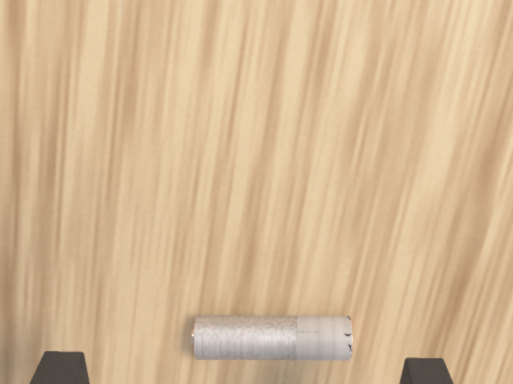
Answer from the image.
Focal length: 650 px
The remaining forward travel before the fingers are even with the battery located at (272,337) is 40mm.
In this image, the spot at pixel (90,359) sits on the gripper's left.
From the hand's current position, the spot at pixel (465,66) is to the right.
